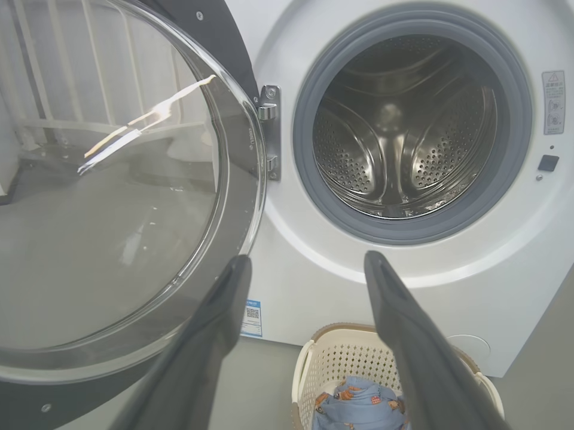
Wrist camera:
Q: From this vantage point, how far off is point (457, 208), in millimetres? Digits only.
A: 438
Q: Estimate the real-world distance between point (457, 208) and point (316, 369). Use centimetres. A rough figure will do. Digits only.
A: 37
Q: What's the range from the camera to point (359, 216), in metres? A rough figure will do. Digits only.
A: 0.50
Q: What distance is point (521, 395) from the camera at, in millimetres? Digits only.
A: 516
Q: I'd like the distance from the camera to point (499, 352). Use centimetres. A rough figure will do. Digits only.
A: 51
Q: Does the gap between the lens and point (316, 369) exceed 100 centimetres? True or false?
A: False
